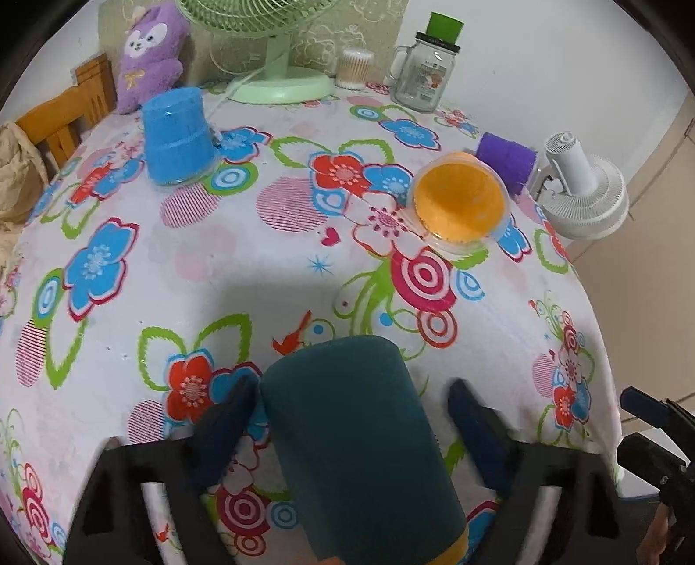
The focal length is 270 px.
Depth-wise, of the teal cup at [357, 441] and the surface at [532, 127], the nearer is the teal cup at [357, 441].
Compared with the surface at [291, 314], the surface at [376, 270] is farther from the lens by 27 mm.
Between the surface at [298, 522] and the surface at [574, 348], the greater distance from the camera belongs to the surface at [574, 348].
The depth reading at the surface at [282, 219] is 193 mm.
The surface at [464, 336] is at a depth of 169 mm.
